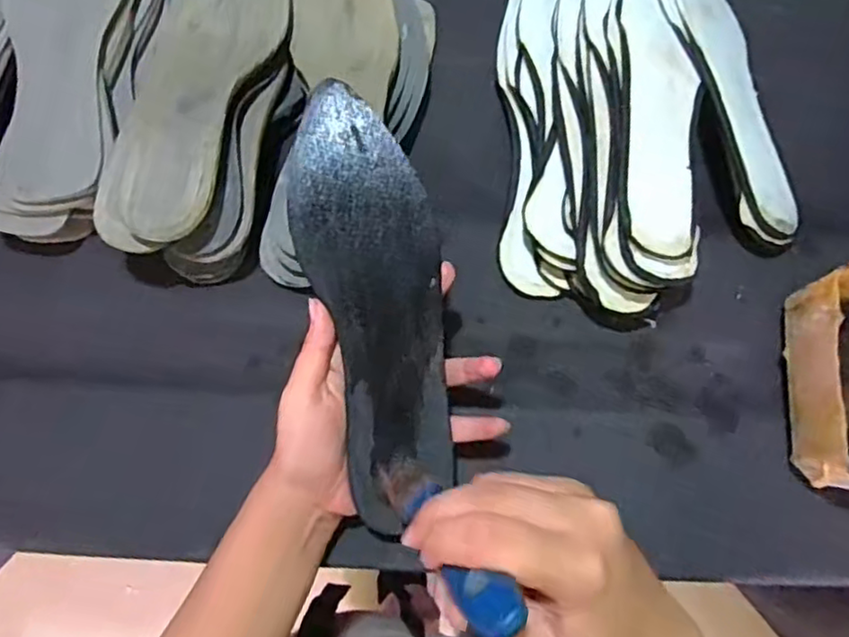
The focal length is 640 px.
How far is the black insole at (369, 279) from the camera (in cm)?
35.7
